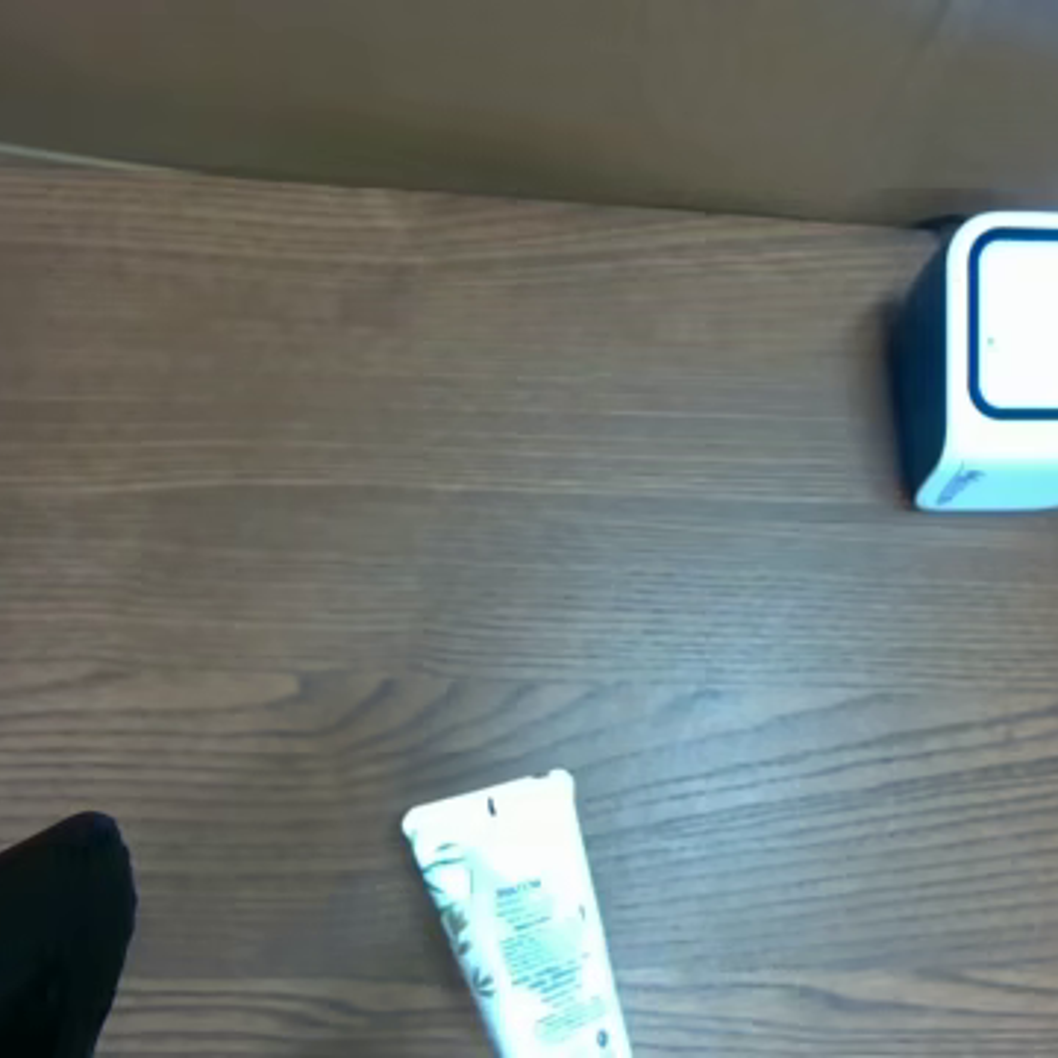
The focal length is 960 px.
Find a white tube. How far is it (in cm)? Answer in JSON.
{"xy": [498, 841], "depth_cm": 38.3}
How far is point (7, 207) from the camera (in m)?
0.471
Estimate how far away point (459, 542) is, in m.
0.445
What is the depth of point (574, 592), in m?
0.444
